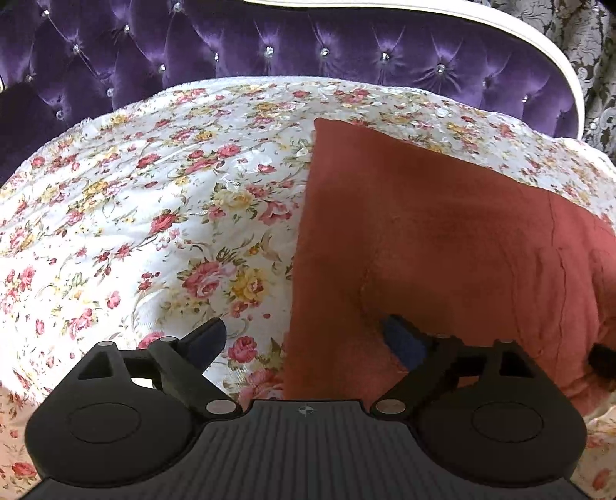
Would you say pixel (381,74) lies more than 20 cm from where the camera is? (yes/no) Yes.
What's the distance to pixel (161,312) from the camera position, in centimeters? 16.0 cm.
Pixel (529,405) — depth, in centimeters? 4.7 cm.
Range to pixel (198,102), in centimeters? 35.4 cm.
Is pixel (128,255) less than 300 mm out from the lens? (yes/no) Yes.
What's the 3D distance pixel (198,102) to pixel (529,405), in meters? 0.455 m.
